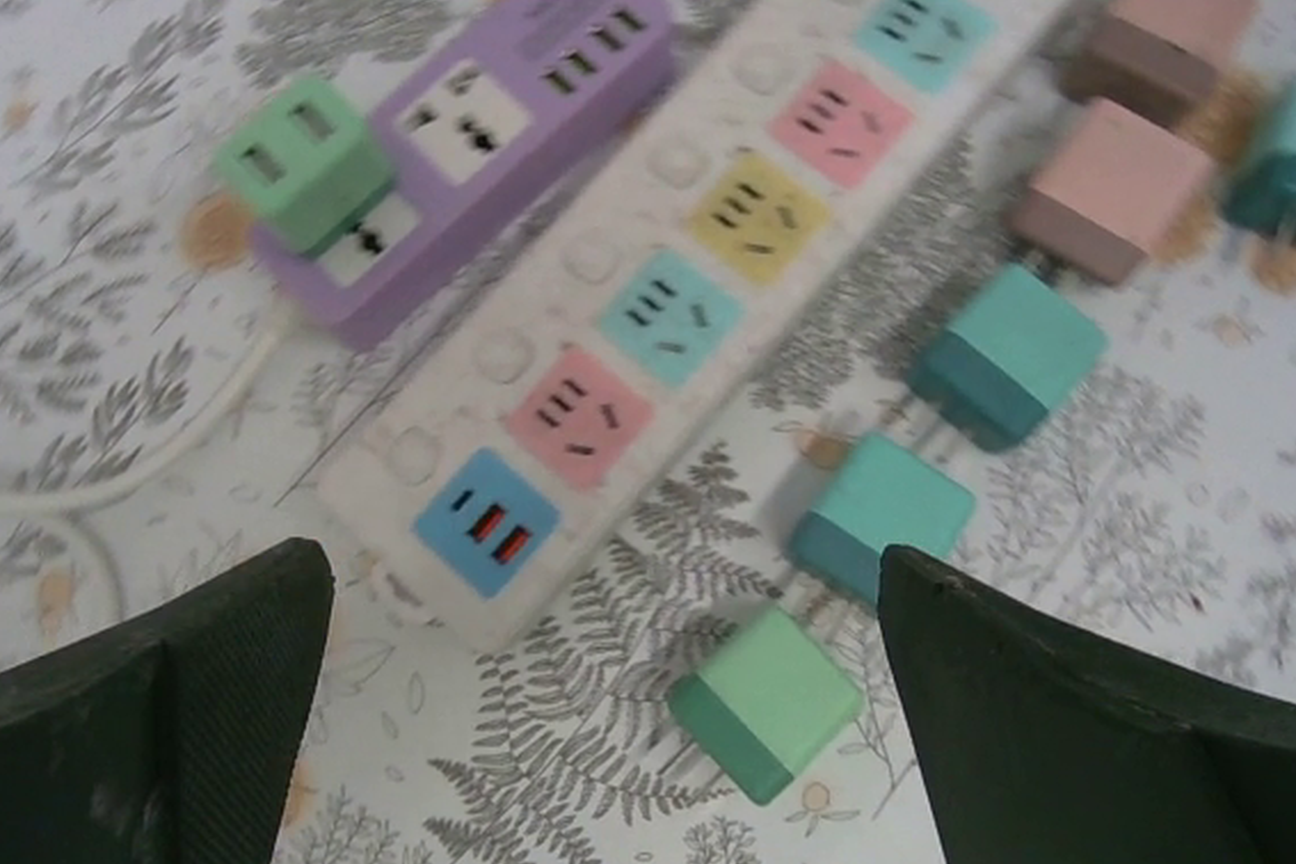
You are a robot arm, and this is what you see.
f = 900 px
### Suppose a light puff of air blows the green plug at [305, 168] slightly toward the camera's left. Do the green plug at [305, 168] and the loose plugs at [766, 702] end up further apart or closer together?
further apart

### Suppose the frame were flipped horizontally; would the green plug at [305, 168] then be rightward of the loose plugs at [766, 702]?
yes

